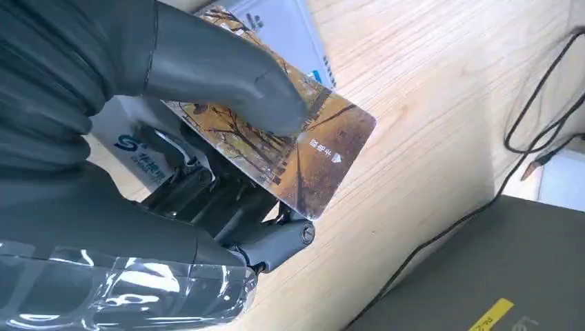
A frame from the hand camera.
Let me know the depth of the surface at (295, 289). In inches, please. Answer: ~11.3 inches
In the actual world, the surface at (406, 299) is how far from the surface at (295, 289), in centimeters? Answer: ~14.7 centimeters
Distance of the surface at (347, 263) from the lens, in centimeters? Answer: ~31.2 centimeters
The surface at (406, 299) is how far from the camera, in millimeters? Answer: ~345 millimeters
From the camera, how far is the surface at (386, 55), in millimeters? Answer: ~228 millimeters
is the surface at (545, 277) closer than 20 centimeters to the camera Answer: No
